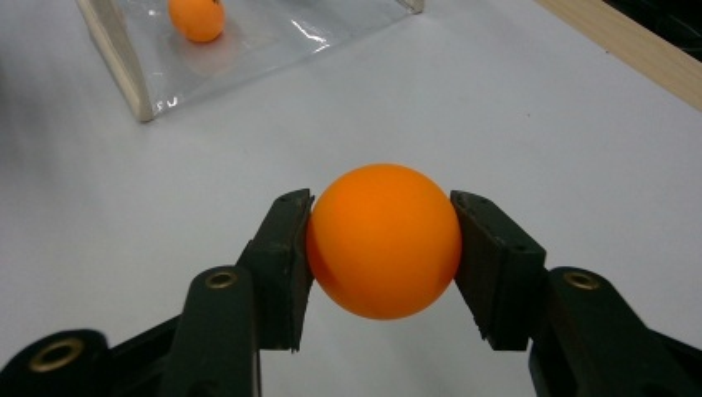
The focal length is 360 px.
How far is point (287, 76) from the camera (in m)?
0.271
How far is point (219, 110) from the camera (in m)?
0.253
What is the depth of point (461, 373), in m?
0.176
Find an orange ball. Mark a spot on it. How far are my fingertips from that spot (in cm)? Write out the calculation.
Where the fingertips would meet: pixel (378, 219), depth ≈ 11.2 cm
Orange ball: pixel (383, 230), depth ≈ 7.3 cm
Forward = object depth − fingertip depth = 7.3 − 11.2 = -3.9 cm
Right of the fingertips ≈ -0.2 cm
Down from the fingertips ≈ 0.0 cm
Straight-line distance = √(forward² + right² + down²) = √((-3.9)² + (-0.2)² + 0.0²) = 3.9 cm
